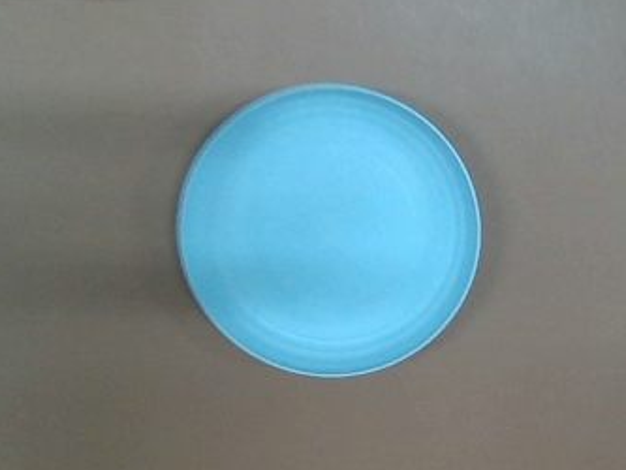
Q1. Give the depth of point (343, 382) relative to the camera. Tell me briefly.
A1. The distance between the lens and point (343, 382) is 53.8 centimeters.

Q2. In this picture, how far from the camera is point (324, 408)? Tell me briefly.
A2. The estimated depth of point (324, 408) from the camera is 54.4 centimeters.

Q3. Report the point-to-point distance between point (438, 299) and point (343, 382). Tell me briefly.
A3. The vector from point (438, 299) to point (343, 382) has a length of 9.7 centimeters.

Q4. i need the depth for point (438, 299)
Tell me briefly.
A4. Point (438, 299) has a depth from the camera of 50.9 centimeters.

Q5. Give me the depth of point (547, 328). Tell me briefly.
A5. The estimated depth of point (547, 328) from the camera is 51.8 centimeters.

